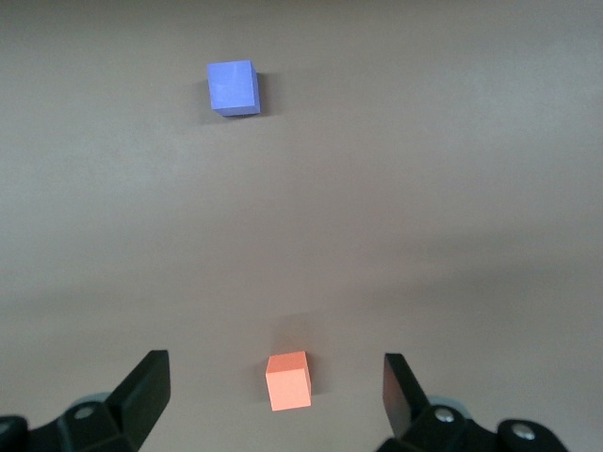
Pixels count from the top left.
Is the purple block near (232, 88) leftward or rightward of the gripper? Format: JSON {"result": "left"}
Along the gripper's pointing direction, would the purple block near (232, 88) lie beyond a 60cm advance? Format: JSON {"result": false}
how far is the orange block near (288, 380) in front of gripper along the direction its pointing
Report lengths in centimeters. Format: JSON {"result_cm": 37}
